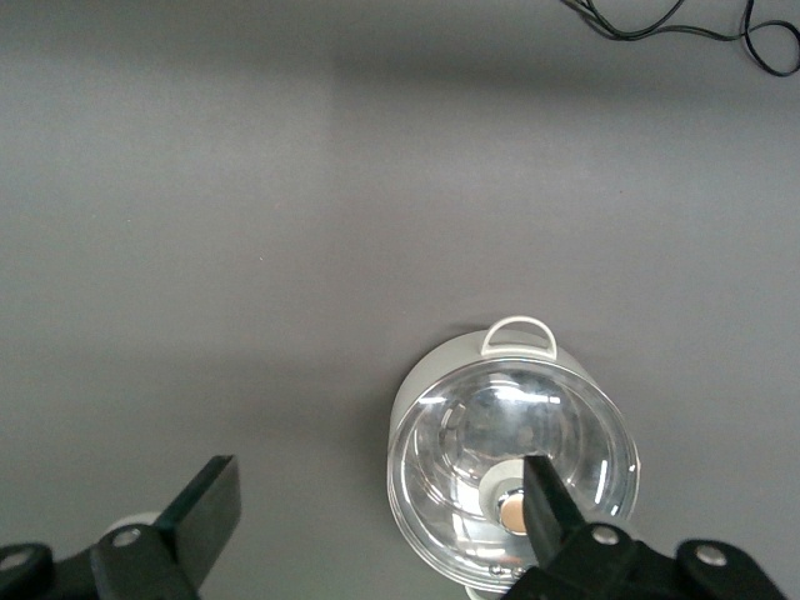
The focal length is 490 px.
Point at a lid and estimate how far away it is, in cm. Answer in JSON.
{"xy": [495, 411], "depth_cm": 56.8}
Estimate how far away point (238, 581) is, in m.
0.636
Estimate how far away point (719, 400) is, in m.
0.580
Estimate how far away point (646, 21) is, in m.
0.524
